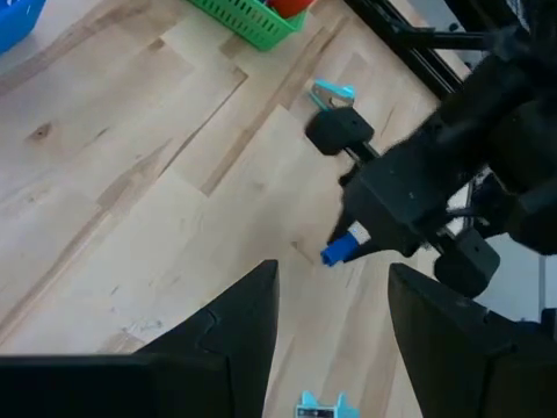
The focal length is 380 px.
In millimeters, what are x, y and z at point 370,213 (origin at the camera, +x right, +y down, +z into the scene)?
(60, 3, 242)

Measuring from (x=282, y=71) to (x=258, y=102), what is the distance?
2.76 inches

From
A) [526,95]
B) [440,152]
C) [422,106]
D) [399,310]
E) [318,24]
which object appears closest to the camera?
[399,310]

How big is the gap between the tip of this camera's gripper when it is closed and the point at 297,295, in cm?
25.3

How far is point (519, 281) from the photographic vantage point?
1982 mm

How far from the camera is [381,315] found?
1.304 ft

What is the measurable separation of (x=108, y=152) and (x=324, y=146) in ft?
0.575

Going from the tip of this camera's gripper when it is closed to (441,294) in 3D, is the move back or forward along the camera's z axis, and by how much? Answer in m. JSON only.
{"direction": "back", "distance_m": 0.027}

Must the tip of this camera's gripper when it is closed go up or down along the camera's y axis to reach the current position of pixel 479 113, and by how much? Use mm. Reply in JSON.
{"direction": "up", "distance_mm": 82}

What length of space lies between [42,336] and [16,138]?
0.142 m

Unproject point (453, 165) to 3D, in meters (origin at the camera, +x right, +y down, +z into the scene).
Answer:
(0.119, -0.030, 0.248)

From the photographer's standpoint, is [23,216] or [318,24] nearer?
[23,216]

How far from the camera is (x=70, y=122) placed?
1.004ft

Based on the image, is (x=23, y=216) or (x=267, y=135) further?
(x=267, y=135)

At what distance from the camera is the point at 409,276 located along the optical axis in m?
0.092

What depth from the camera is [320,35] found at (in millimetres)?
536

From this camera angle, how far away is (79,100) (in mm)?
316

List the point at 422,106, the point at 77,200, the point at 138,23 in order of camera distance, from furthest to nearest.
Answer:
the point at 422,106
the point at 138,23
the point at 77,200

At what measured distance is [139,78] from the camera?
13.91 inches

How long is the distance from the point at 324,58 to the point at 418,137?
30.4cm

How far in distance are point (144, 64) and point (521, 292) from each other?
7.342ft

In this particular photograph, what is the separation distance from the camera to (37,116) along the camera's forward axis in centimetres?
29.5

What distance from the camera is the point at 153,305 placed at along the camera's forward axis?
28.7 centimetres

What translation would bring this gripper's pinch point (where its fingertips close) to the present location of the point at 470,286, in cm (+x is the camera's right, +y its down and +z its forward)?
(12.2, 3.5, 15.3)

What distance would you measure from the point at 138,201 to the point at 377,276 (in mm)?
261

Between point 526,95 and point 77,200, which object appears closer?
point 526,95

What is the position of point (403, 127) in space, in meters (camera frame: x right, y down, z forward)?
(0.192, -0.125, 0.566)
